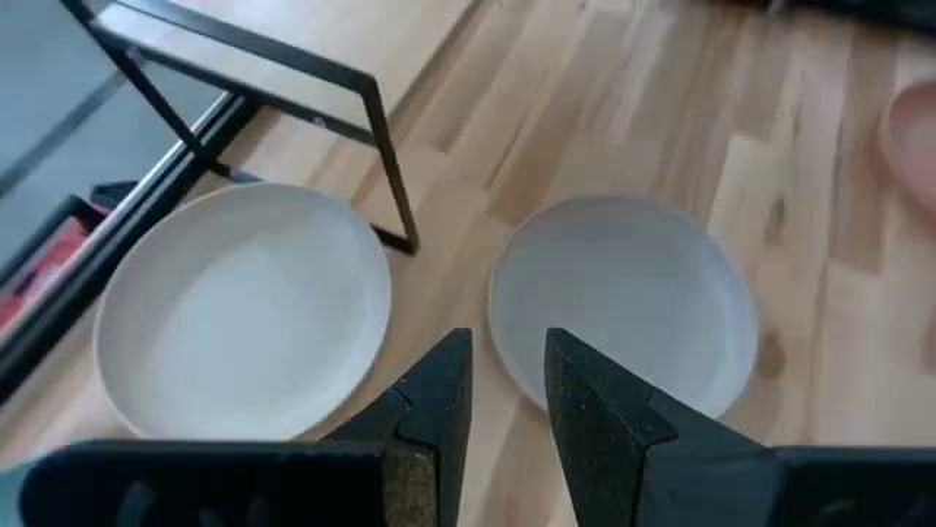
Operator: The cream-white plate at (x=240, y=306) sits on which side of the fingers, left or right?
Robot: It's left for the cream-white plate at (x=240, y=306).
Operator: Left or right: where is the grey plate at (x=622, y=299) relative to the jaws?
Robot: Should be right.
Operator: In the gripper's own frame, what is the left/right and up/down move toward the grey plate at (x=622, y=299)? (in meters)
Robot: It's 0.103 meters right and 0.089 meters down in the gripper's frame.
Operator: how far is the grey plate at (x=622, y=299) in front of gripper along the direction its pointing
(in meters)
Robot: The grey plate at (x=622, y=299): 0.231 meters.
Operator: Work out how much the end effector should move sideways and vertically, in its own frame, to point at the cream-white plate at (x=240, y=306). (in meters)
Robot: Shift 0.184 meters left and 0.093 meters down.
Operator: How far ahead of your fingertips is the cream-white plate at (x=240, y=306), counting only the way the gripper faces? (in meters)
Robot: 0.226 meters ahead.
